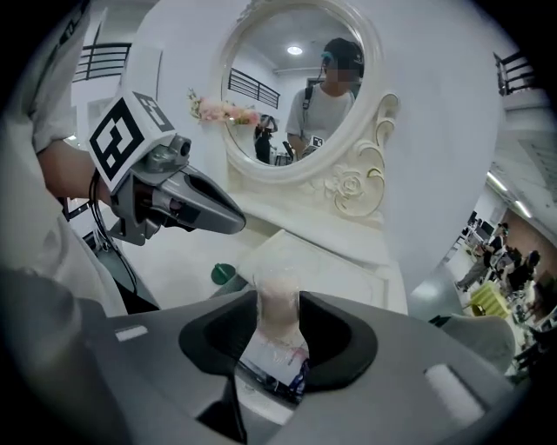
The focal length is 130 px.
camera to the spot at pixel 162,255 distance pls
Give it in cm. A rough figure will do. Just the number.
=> 29
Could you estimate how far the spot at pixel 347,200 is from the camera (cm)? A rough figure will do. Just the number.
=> 31
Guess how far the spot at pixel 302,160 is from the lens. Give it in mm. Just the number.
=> 328
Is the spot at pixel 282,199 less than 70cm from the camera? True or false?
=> true
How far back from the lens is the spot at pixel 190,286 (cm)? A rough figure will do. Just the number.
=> 23
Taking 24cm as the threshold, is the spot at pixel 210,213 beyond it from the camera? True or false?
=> false
